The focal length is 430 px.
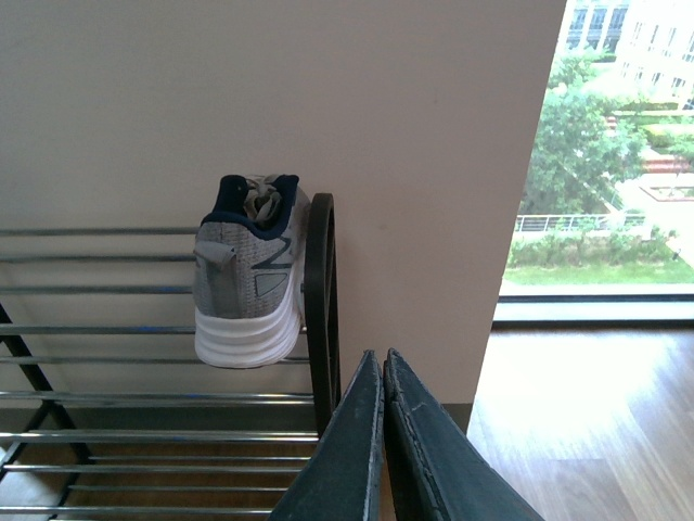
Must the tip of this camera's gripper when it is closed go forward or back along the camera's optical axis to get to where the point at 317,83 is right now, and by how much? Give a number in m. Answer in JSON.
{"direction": "forward", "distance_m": 0.357}

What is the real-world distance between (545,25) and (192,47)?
1.188 ft

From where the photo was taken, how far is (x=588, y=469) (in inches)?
30.88

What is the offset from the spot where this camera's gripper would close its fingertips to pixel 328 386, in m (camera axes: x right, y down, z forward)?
(-0.027, 0.096, 0.320)

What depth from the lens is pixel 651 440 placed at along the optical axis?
838 mm

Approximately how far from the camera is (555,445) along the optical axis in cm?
82.3

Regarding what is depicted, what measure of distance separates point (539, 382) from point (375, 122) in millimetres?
744

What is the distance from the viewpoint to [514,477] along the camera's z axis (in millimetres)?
768

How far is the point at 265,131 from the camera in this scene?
1.588 ft

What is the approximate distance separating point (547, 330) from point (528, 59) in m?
0.81

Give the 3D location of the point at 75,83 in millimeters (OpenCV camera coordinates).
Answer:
(-289, -194, 455)

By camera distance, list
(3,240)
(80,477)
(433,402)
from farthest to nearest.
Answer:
(80,477)
(3,240)
(433,402)

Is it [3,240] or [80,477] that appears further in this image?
[80,477]

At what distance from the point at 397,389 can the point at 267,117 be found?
17.57 inches

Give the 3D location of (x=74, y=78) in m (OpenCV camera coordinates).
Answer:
(-0.289, -0.198, 0.453)

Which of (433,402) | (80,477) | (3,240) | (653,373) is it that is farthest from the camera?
(653,373)

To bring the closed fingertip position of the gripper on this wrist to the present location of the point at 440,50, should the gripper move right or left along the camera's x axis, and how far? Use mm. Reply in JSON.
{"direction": "right", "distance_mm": 89}

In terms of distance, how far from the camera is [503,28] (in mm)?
438

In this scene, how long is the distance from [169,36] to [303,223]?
23.9cm

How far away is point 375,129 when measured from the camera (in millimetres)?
486

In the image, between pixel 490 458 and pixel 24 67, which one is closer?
pixel 24 67

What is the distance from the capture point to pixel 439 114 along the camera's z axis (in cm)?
48.0

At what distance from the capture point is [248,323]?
30.5cm

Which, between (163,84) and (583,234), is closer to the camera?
(163,84)

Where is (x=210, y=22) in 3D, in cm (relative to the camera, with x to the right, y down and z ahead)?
(-13.6, -24.2, 42.6)

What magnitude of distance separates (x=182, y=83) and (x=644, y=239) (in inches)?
45.41

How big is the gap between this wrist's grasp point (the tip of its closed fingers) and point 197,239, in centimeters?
21.3
